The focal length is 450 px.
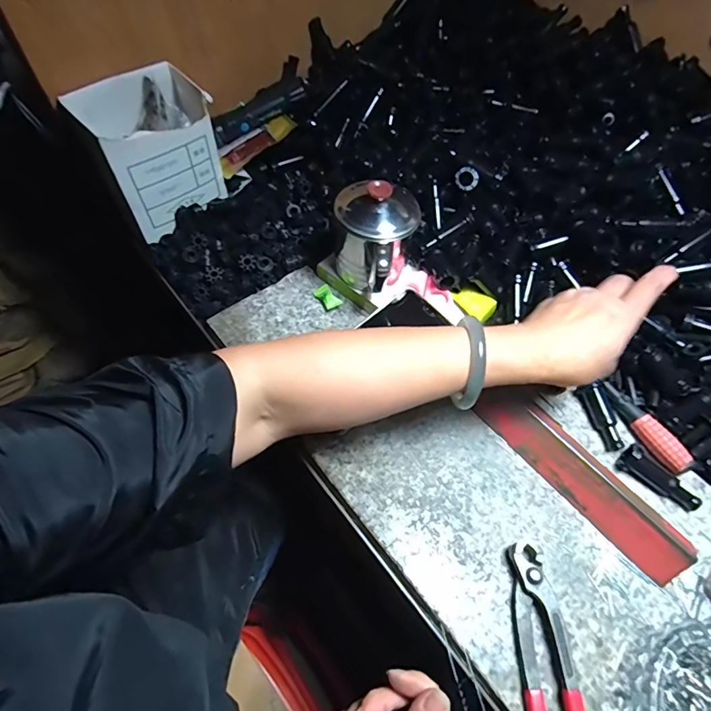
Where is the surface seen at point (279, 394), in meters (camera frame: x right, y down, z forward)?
(-0.047, 0.024, 0.273)

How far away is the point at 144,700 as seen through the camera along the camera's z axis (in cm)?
23.7

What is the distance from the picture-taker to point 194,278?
51.5 cm

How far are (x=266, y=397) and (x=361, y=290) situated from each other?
235 mm

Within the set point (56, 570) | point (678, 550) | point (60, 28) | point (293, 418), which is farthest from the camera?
point (60, 28)

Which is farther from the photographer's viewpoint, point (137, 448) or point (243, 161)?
point (243, 161)

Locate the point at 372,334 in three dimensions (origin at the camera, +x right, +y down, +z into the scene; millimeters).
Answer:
(12, -15, 315)

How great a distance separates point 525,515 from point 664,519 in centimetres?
11.8

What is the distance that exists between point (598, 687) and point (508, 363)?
0.775ft

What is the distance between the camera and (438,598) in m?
0.339

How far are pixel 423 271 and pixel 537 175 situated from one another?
17.1 centimetres

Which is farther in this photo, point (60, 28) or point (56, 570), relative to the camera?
point (60, 28)

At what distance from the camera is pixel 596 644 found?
0.329 m

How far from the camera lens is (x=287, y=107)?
56.3 cm

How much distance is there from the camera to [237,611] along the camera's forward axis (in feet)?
1.606

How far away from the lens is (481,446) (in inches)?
16.06

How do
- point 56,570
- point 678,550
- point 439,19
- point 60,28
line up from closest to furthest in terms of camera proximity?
point 56,570, point 678,550, point 60,28, point 439,19

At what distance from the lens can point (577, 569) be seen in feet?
1.163

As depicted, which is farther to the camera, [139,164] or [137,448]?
[139,164]

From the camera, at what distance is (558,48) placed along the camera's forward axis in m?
0.549

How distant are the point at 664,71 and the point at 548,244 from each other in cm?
25.2

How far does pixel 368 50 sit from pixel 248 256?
0.368 meters

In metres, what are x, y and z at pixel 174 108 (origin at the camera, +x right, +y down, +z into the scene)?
(-0.199, -0.272, 0.491)
